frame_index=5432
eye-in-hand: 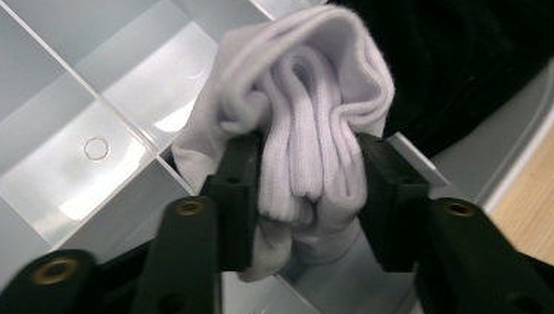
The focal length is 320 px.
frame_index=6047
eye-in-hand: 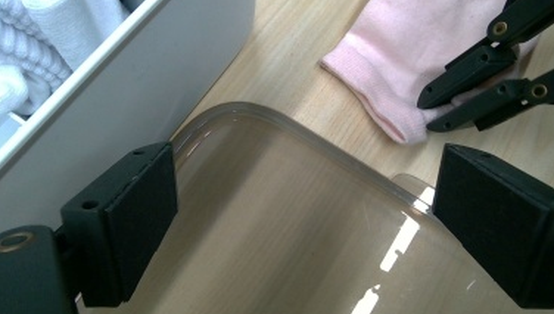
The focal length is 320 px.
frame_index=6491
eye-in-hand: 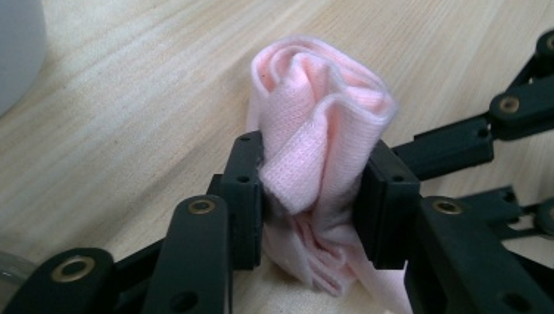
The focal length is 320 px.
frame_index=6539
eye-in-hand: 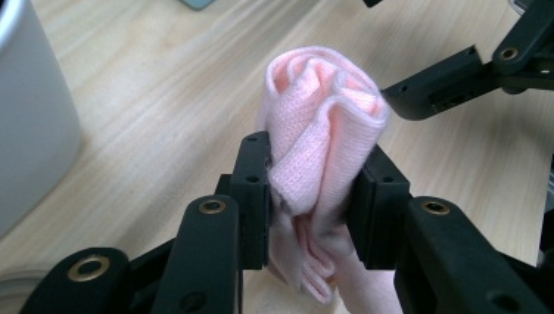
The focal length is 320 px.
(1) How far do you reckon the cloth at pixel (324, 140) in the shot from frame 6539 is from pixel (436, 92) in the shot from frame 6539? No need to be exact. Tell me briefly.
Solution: About 7 cm apart.
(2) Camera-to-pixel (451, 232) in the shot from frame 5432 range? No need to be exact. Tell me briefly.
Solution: 6 cm or so.
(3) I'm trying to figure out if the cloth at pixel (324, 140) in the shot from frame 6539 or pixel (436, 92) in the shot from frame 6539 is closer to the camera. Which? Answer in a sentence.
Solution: The cloth at pixel (324, 140) in the shot from frame 6539 is the nearer one.
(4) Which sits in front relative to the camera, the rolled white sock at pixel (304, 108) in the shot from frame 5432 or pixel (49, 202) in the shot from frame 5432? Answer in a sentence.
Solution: It looks like the rolled white sock at pixel (304, 108) in the shot from frame 5432 is nearer.
